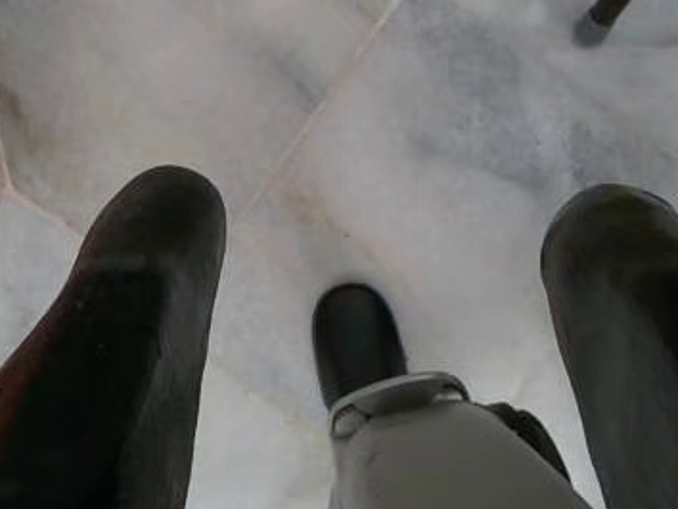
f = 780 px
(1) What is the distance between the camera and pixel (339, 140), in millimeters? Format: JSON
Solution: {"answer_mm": 645}
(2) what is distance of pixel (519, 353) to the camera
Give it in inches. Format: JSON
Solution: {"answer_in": 26}
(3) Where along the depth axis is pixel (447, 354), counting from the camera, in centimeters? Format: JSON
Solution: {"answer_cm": 65}
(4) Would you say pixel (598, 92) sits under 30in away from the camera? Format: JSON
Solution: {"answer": true}
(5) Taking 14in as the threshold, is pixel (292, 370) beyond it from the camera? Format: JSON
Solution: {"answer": true}
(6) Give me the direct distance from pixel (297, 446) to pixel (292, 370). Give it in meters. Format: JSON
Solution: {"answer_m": 0.06}
